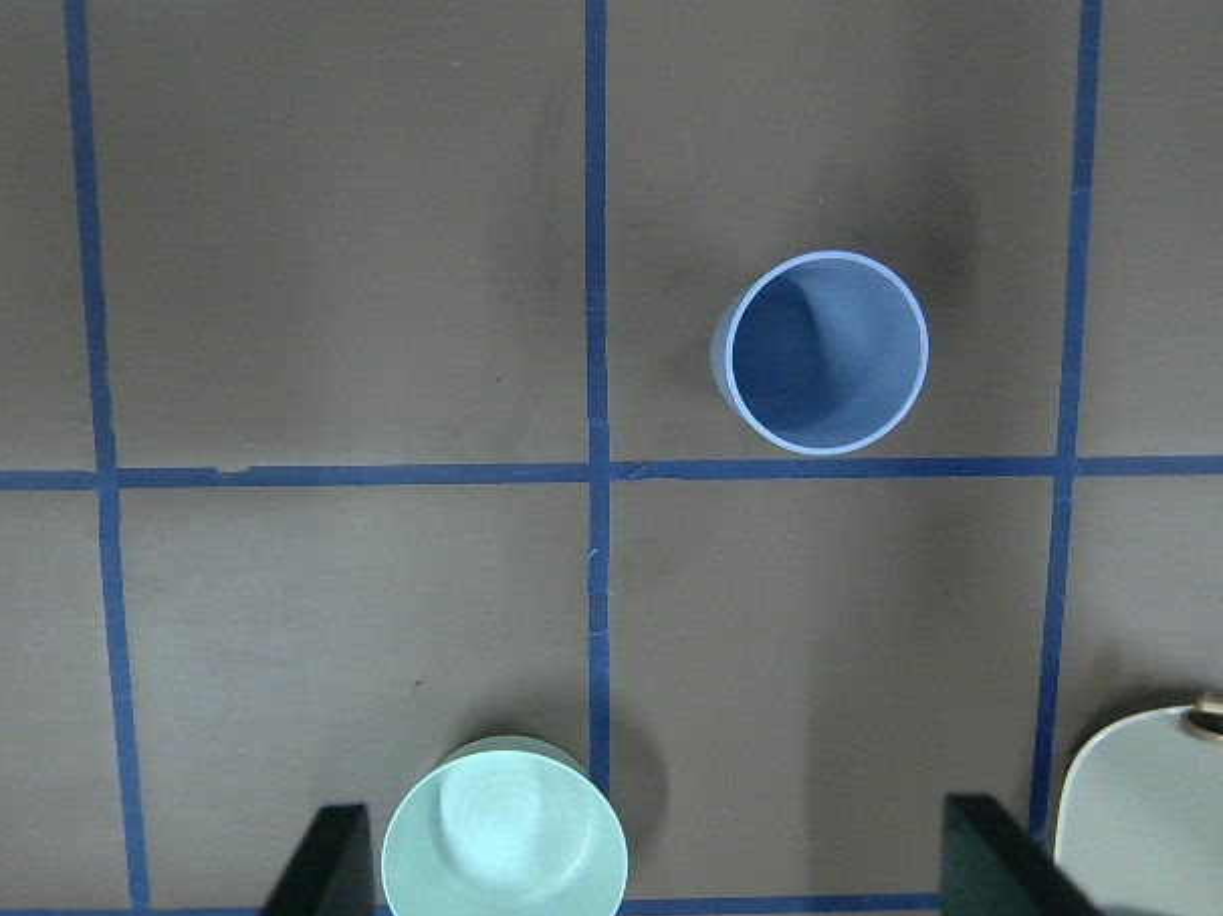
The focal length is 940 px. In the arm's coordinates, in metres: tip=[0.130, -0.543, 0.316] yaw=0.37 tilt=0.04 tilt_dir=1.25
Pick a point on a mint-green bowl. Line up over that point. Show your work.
Mint-green bowl: at (503, 864)
Spot straight below the gripper: (593, 545)
Error right in the picture ≈ -0.050 m
Error up in the picture ≈ -0.171 m
Picture right, in the arm's axes = (cos(yaw), sin(yaw)) = (cos(0.37), sin(0.37)) = (0.932, 0.362)
Picture up, in the arm's axes = (-sin(yaw), cos(yaw)) = (-0.362, 0.932)
Move = error right × picture right + error up × picture up = -0.050 × (0.932, 0.362) + (-0.171) × (-0.362, 0.932) = (0.015, -0.177) m
Goal = tip + move = (0.130, -0.543) + (0.015, -0.177) = (0.145, -0.720) m
Length of the move = √(0.015² + (-0.177)²) = 0.178 m
Lined up before the move (within 0.02 m)? 0.178 ≥ 0.02, so no
